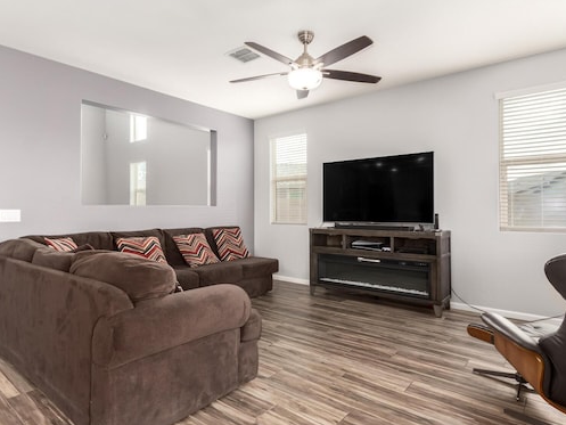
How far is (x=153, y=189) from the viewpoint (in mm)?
7219

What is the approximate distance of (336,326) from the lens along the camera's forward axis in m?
3.51

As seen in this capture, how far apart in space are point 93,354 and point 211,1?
2550 mm

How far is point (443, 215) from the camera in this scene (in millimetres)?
4309

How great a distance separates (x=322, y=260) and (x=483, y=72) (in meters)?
2.87

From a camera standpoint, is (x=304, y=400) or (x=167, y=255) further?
(x=167, y=255)

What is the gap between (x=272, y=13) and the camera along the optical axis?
2887mm

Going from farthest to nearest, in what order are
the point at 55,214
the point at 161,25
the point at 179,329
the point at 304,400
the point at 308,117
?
the point at 308,117 → the point at 55,214 → the point at 161,25 → the point at 304,400 → the point at 179,329

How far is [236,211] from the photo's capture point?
19.1 feet

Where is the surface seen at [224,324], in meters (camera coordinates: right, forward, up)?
(-0.33, 2.00, -0.64)

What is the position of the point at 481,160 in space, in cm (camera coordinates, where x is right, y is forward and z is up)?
(221, 405, 58)

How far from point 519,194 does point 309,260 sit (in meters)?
2.73

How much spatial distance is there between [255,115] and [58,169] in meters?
3.18

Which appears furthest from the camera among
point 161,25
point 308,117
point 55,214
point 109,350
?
point 308,117

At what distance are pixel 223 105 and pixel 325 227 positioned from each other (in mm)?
2357

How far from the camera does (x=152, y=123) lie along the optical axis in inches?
288

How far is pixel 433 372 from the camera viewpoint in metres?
2.52

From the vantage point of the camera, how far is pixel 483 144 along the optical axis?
4039mm

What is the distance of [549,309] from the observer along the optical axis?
362 cm

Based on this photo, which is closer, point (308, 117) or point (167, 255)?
point (167, 255)

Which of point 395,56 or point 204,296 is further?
point 395,56

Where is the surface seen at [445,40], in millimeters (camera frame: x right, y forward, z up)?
(1516, 3415, 1601)

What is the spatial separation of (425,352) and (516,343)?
129 centimetres
